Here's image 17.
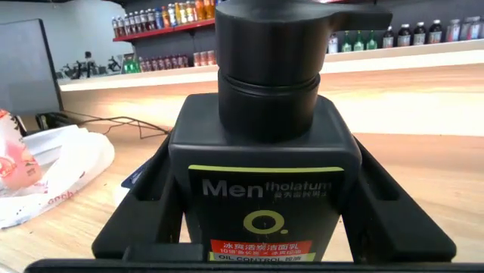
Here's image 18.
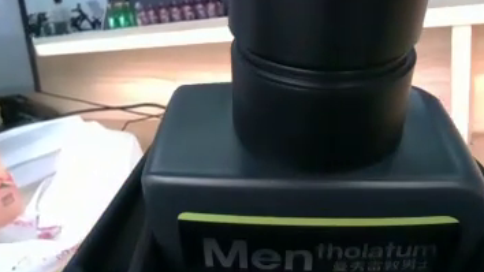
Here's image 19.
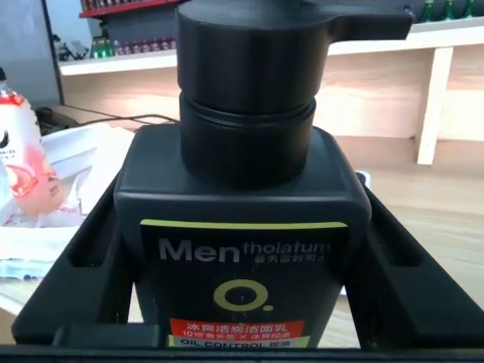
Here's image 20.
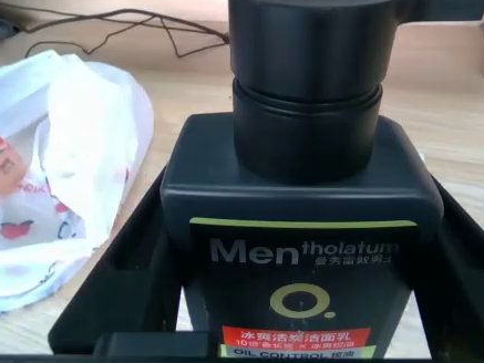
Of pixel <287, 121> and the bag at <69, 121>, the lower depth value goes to pixel <287, 121>.
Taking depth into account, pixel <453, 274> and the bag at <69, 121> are 383 millimeters apart.
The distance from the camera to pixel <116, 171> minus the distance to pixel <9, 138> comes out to -96 millimeters.
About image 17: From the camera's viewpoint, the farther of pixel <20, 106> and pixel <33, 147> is pixel <20, 106>.
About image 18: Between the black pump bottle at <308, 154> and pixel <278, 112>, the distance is 10 millimeters.
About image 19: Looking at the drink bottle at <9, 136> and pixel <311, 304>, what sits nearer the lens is pixel <311, 304>.
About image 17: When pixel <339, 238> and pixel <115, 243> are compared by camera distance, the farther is pixel <339, 238>.
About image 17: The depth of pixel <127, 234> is 69 millimeters.
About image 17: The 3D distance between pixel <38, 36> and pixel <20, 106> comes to 226 millimeters.
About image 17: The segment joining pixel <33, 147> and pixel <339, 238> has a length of 676 millimeters.
